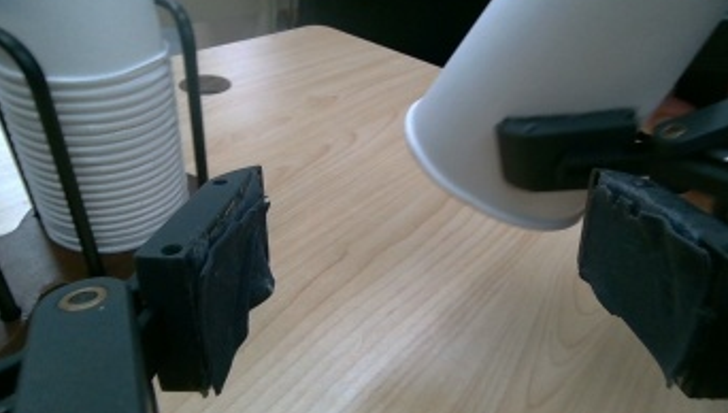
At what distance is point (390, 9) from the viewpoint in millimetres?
1276

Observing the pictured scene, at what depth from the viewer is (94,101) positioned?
200 mm

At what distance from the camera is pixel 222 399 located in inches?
8.02

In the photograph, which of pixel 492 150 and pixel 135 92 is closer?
pixel 492 150

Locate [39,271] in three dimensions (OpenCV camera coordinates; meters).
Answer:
(-0.162, 0.032, 0.235)

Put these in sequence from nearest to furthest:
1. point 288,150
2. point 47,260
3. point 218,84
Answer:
point 47,260, point 288,150, point 218,84

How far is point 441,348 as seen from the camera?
0.235 metres

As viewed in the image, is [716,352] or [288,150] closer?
[716,352]

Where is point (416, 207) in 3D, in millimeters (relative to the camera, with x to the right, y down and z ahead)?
(37, 1, 328)

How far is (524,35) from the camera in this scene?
0.132 meters

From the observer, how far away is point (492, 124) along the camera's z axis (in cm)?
14.6

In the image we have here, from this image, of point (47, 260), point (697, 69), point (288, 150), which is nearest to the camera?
point (697, 69)

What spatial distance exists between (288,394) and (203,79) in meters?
0.359

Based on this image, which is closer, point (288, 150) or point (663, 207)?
point (663, 207)

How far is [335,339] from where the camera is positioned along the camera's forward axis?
0.233 metres

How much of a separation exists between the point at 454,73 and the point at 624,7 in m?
0.054

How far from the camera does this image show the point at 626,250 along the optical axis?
85 millimetres

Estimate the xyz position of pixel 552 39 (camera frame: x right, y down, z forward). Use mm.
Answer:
(54, -47, 127)

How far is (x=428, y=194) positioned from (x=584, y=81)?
0.705ft

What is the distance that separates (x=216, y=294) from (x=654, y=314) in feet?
0.243

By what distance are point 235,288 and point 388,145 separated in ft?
1.051

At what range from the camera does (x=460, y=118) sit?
5.97 inches

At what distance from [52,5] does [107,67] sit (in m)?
0.029
